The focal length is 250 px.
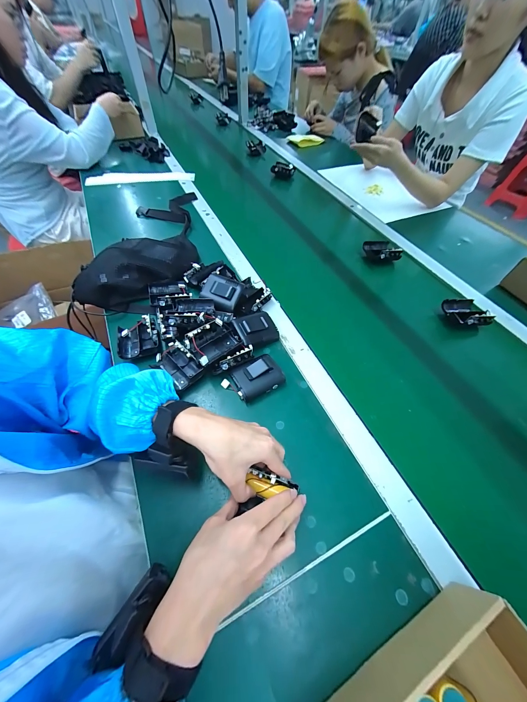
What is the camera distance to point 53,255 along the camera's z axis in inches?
38.16

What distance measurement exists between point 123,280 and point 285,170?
711 millimetres

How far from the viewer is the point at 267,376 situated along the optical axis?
0.408 m

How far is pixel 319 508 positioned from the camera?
0.331m

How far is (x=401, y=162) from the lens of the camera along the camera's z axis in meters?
0.660

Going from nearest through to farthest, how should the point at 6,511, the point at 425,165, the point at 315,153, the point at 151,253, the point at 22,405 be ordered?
the point at 6,511 < the point at 22,405 < the point at 151,253 < the point at 425,165 < the point at 315,153

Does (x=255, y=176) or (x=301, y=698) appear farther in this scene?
(x=255, y=176)

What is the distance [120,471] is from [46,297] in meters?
0.879

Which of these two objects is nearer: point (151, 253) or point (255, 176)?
point (151, 253)

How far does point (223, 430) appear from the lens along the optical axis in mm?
284

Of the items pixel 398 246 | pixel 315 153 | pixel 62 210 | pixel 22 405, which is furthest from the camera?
pixel 315 153

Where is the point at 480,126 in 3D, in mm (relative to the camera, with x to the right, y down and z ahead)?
(588, -609, 669)

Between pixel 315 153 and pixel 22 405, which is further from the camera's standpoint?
pixel 315 153

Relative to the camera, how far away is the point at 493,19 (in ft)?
1.717

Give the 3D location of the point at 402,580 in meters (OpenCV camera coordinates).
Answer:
(0.164, 0.272, 0.291)

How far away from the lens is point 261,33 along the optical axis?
4.090ft

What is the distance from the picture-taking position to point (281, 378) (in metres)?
0.420

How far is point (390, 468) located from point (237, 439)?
0.775 ft

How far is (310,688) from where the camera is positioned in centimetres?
24.4

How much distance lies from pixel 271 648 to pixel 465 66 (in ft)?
4.073

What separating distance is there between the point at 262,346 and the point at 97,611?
386 mm

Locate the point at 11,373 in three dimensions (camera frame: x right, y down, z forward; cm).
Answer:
(-24.5, 2.2, 24.0)

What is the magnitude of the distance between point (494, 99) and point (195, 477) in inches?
43.53
